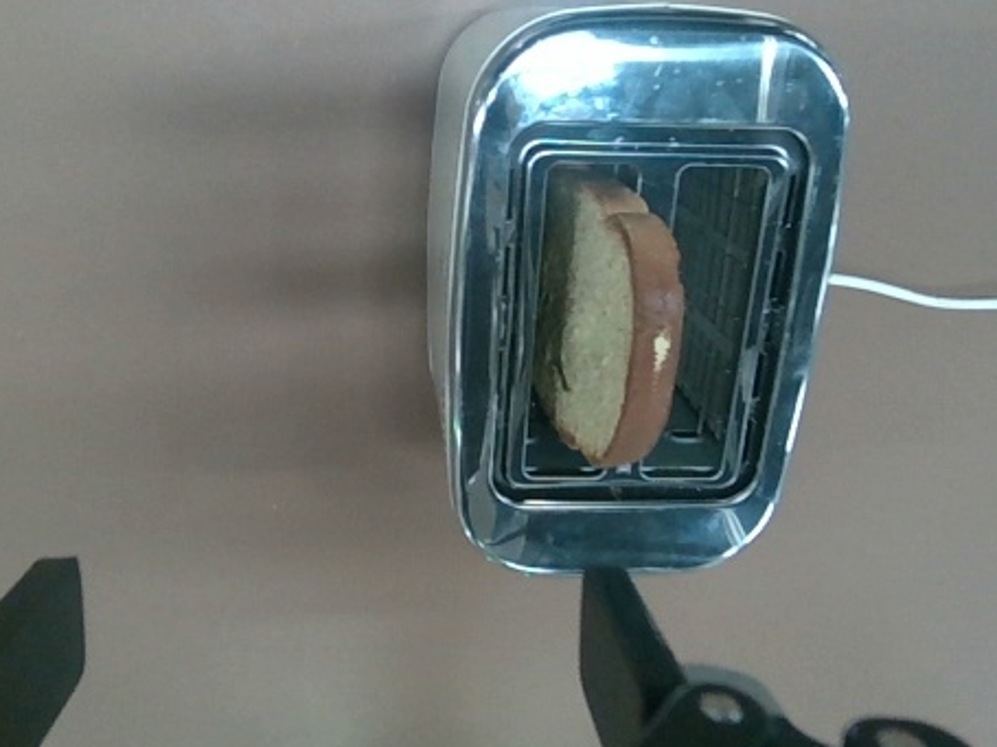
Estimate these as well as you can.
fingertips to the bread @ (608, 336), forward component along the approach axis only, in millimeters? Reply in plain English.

Counting only the direction the gripper points, the bread @ (608, 336) is ahead of the jaw tips by 153 millimeters.

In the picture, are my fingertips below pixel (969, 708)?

No.

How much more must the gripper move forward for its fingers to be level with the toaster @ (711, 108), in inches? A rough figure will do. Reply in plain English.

Along the tool axis, the toaster @ (711, 108) sits beyond the tool tip by 7 inches.

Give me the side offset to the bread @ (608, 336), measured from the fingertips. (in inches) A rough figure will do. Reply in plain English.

The off-center distance of the bread @ (608, 336) from the gripper centerline is 4 inches to the right.

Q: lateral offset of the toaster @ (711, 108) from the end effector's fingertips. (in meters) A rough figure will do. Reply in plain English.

The lateral shift required before the jaws line up with the toaster @ (711, 108) is 0.13 meters to the right.

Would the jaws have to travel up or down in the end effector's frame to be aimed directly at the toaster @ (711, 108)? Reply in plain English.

For pointing at the toaster @ (711, 108), the required vertical shift in the gripper frame is up.

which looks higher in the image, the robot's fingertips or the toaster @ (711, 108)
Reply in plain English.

The toaster @ (711, 108) is higher in the image.

